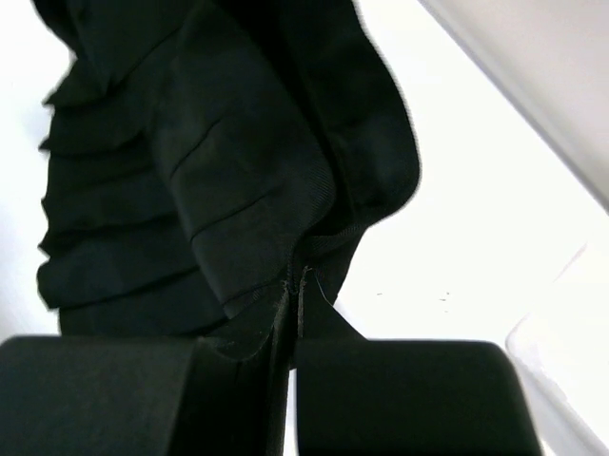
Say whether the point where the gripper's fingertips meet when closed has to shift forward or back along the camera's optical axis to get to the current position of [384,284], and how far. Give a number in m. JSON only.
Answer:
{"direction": "forward", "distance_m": 0.293}

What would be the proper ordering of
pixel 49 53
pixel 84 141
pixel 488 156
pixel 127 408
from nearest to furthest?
pixel 127 408
pixel 84 141
pixel 49 53
pixel 488 156

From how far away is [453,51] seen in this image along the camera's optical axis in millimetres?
565

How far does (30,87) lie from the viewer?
1.351ft

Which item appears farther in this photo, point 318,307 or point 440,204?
point 440,204

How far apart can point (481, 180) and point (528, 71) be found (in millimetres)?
186

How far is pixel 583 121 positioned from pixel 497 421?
0.653 meters

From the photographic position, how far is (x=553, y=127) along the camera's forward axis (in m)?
0.565

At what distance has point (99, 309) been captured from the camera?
1.033ft

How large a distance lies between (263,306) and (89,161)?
30.4 centimetres

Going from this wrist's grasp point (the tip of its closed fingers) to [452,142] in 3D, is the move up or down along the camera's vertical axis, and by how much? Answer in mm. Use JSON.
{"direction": "up", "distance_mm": 134}

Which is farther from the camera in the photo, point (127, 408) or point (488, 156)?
point (488, 156)

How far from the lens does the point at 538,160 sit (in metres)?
0.545

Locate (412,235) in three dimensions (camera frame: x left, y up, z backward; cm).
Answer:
(-12.4, -1.2, -46.7)

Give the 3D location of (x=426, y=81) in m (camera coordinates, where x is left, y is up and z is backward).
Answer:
(-0.165, 0.209, -0.538)

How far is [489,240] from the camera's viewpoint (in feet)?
1.608

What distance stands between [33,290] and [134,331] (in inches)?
5.58

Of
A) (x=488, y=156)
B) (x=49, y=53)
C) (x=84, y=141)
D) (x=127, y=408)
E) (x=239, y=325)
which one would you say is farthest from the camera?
(x=488, y=156)

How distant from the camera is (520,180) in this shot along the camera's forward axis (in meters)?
0.528

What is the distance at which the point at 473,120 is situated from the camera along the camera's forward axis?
53.8cm

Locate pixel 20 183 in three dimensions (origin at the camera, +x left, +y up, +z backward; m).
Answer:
(0.304, 0.043, -0.384)

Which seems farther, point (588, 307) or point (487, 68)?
point (487, 68)

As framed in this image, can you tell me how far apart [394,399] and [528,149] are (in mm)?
615

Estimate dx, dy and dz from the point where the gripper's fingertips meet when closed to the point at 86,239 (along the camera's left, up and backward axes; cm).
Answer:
(19.3, 0.6, -17.5)

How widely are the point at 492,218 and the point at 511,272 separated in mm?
74

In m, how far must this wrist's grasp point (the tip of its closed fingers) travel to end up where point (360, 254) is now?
0.303

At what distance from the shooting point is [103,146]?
32.1 centimetres
